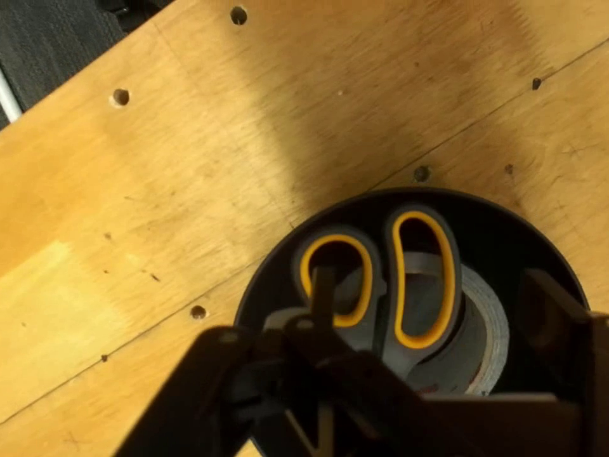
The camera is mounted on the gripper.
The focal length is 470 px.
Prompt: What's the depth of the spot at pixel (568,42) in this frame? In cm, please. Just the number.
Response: 23.9

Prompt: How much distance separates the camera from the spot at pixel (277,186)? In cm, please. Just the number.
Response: 27.3

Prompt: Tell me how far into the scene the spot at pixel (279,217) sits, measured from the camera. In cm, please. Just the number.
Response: 27.7

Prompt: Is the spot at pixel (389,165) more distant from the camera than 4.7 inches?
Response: yes

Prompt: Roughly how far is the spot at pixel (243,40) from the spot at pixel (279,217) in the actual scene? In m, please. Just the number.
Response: 0.100

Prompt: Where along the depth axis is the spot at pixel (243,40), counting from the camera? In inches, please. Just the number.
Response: 10.2

